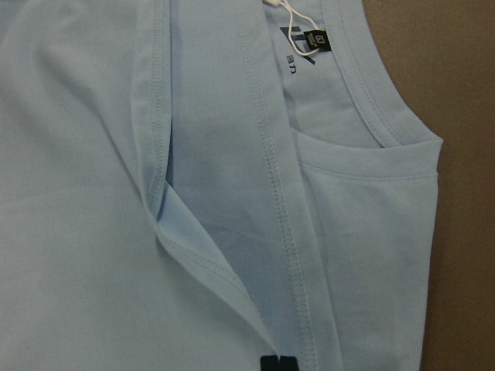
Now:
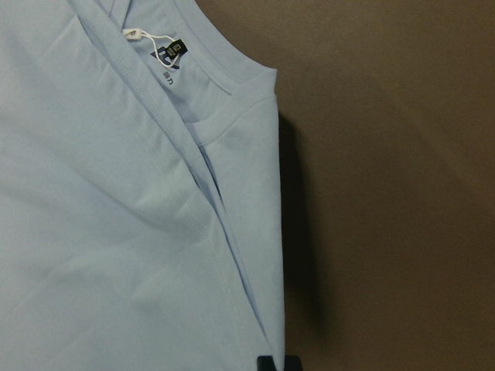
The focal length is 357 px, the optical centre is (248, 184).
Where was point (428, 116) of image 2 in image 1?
out of view
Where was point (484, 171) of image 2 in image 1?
out of view
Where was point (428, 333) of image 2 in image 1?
out of view
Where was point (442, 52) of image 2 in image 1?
out of view
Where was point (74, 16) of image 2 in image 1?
out of view
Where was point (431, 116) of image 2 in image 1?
out of view
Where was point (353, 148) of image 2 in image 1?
out of view
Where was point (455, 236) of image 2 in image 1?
out of view
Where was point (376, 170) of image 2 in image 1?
out of view
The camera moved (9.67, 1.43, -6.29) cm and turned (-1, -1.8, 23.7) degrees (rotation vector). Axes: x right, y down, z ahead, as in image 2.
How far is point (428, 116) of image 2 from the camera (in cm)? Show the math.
In image 1: out of view, so can't triangulate
Estimated depth ≈ 21.4 cm
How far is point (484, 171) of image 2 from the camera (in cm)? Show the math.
In image 1: out of view, so can't triangulate
Estimated depth ≈ 20.3 cm
